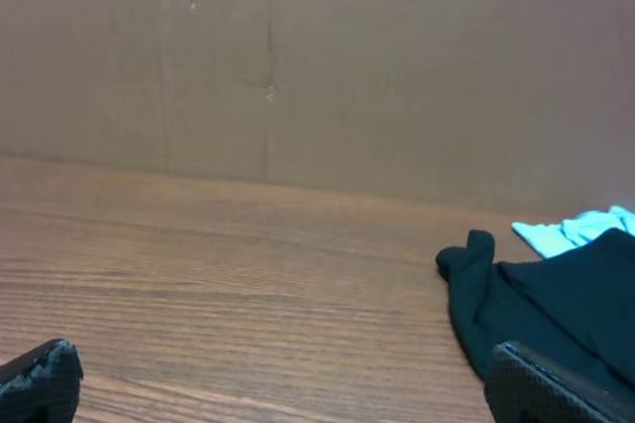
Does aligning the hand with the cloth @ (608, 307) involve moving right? yes
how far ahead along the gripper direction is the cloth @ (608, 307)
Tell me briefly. It's 253 millimetres.
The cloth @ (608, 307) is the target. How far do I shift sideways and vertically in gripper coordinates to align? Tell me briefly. It's 297 millimetres right and 181 millimetres down.
